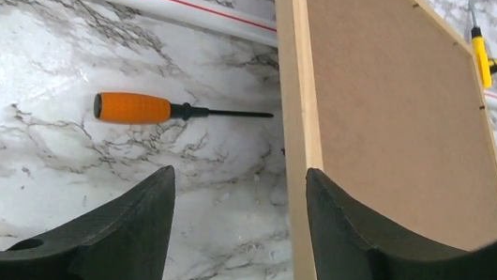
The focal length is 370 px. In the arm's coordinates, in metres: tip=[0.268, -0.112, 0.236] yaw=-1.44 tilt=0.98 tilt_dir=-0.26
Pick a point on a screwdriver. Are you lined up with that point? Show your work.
Screwdriver: at (128, 108)
Going straight down, the gripper lands at: (130, 150)
Gap right in the image ≈ -0.007 m
Gap up in the image ≈ 0.038 m
Image right, in the arm's axes = (cos(yaw), sin(yaw)) = (cos(-1.44), sin(-1.44)) = (0.130, -0.991)
Image up, in the arm's axes = (-sin(yaw), cos(yaw)) = (0.991, 0.130)
Move = gap right * image right + gap up * image up = -0.007 * (0.130, -0.991) + 0.038 * (0.991, 0.130) = (0.037, 0.012) m
New position = tip + move = (0.268, -0.112) + (0.037, 0.012) = (0.305, -0.100) m
Distance to move = sqrt(0.037^2 + 0.012^2) = 0.039 m
Lined up (within 0.02 m)? 0.039 >= 0.02, so no
